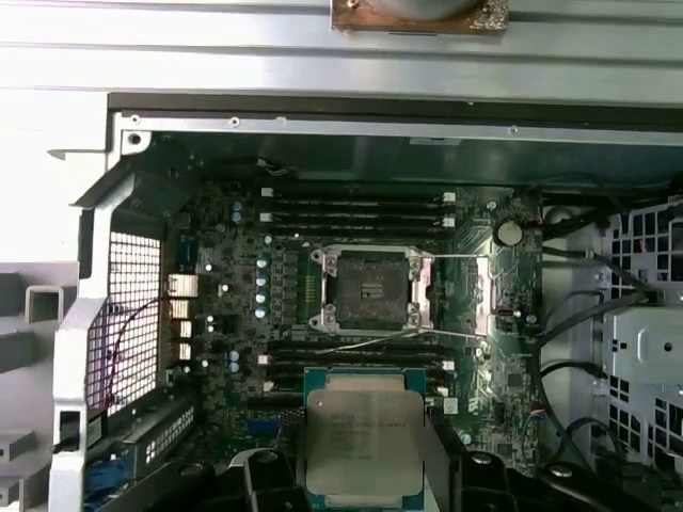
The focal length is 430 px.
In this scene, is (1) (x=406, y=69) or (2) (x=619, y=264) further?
(1) (x=406, y=69)

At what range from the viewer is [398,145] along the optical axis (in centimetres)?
25.9

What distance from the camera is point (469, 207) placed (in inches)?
14.03

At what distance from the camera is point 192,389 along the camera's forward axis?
1.144ft

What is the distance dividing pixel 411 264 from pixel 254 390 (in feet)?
0.550

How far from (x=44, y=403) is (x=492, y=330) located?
39.4 centimetres

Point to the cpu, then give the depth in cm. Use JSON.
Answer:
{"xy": [364, 437], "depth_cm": 15.2}

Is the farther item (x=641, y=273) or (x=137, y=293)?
(x=641, y=273)

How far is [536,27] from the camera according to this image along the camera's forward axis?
1.253ft

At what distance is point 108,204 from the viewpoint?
22.2cm

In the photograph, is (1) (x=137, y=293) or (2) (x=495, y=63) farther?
(2) (x=495, y=63)

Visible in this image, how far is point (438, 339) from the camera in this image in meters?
0.353

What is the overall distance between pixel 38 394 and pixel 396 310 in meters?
0.321

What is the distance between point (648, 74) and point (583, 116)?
0.258 metres

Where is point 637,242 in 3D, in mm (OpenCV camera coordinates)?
(235, -14, 329)

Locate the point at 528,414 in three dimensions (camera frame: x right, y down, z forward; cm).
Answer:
(15.8, 12.9, 35.2)

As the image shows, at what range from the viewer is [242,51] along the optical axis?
0.383m

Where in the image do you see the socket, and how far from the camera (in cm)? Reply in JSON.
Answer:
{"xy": [368, 289], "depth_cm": 35.3}

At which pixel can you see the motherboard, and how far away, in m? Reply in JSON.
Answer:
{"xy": [247, 319], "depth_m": 0.354}

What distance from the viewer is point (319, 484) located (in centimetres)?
15.2
